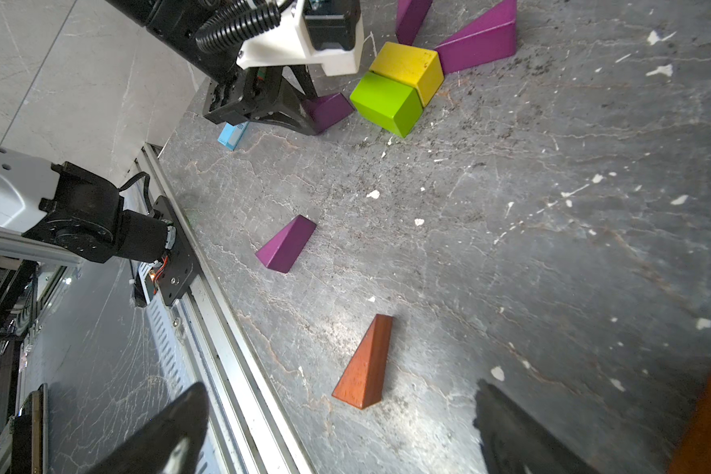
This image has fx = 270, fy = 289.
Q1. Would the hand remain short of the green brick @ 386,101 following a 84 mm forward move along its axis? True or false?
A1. true

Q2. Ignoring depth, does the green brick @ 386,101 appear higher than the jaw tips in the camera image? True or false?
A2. true

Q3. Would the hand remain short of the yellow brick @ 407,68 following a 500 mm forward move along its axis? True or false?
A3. false

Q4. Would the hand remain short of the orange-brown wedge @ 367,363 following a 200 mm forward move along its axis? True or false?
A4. false

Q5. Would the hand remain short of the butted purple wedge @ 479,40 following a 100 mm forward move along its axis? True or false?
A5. true

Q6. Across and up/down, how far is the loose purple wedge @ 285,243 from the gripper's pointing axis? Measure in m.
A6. left: 0.061 m; down: 0.030 m

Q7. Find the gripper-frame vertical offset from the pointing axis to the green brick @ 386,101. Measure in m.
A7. up: 0.085 m

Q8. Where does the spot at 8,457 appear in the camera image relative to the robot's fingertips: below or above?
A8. below

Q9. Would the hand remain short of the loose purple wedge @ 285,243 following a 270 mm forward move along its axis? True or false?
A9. false

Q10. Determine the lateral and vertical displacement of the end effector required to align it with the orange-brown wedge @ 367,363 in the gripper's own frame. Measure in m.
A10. right: 0.013 m; down: 0.064 m

